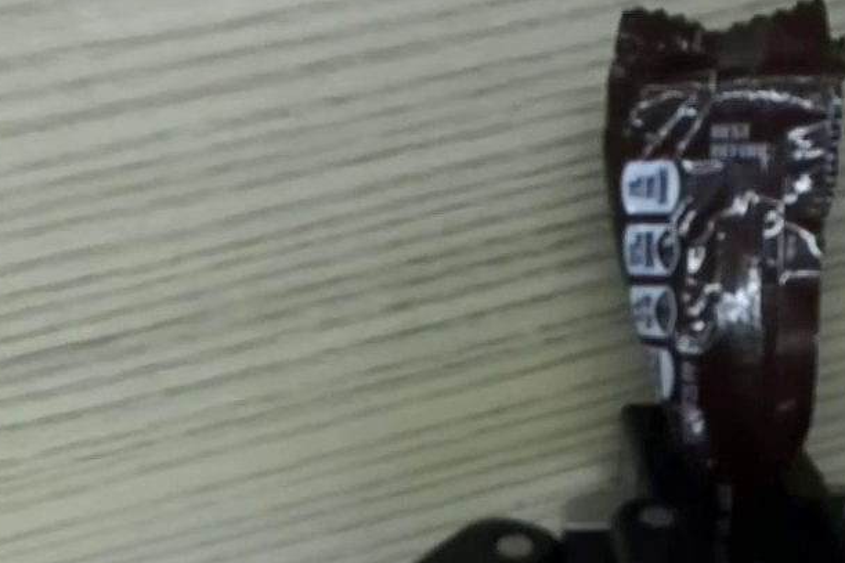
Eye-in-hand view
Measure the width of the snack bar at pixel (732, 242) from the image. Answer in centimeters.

2.9 centimetres.

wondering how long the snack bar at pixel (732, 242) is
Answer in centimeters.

6.2 centimetres.

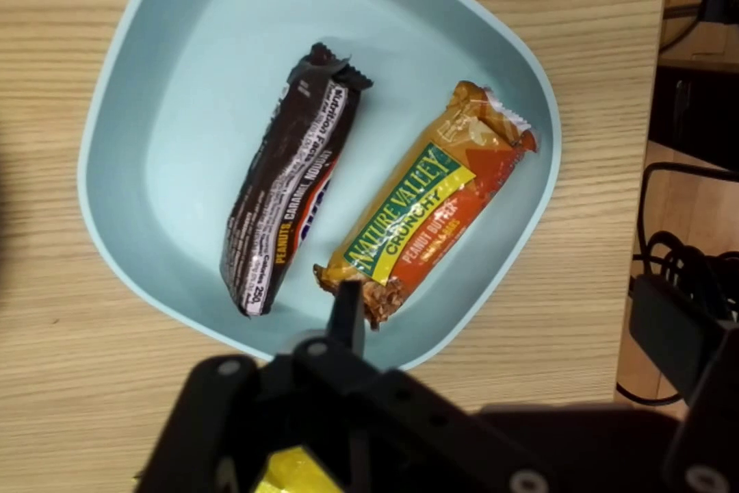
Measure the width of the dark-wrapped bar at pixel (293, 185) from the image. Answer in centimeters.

3.3 centimetres.

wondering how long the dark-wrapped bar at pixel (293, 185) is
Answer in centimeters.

11.9 centimetres.

